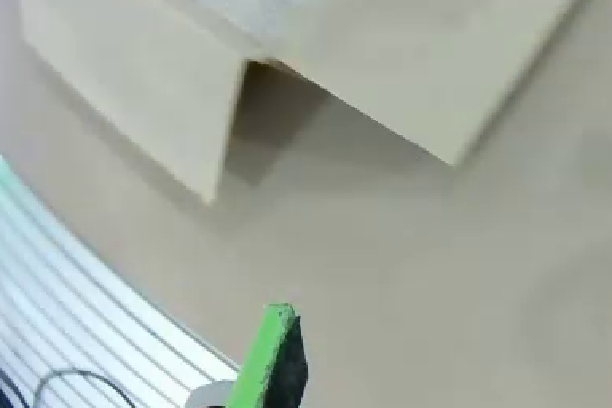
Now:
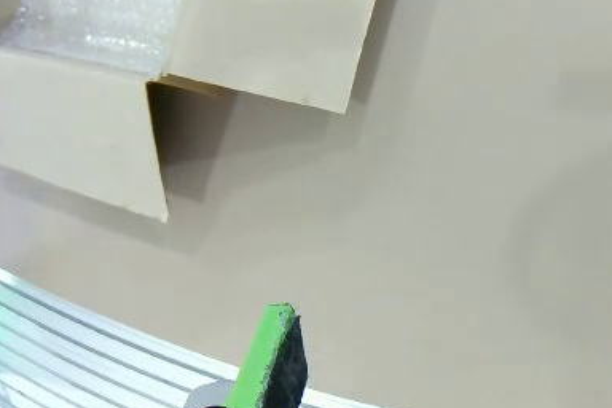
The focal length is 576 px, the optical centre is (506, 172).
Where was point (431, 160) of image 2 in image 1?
[536, 240]
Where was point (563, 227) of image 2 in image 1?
out of view
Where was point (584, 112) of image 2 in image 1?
out of view
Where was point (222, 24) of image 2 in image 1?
[367, 22]
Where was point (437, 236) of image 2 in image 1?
[513, 320]
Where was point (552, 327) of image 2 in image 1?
out of view
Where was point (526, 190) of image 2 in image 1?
out of view
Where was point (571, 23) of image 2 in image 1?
out of view
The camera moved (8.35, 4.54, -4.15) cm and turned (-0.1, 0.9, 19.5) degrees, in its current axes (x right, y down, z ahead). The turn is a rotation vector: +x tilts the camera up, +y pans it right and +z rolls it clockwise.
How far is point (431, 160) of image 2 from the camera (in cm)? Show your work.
Same point in image 1: (536, 240)
Lens distortion: small
With the camera's turn undone = (536, 240) rotated by (0.1, -0.9, -19.5) degrees = (548, 227)
Parallax in x = 548 - 431 = 117 px
Pixels from centre = 548 - 506 = 42 px
Depth = (focal length * move right - pixels from centre * move ahead) / parallax = (576 * 8.35 - 42 * (-4.15)) / 117 = (4809.6 - (-174.3)) / 117 = 4983.9 / 117 = 42.6 cm
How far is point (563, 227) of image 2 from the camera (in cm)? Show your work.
Same point in image 1: out of view, so can't triangulate
Estimated depth ≈ 43.0 cm
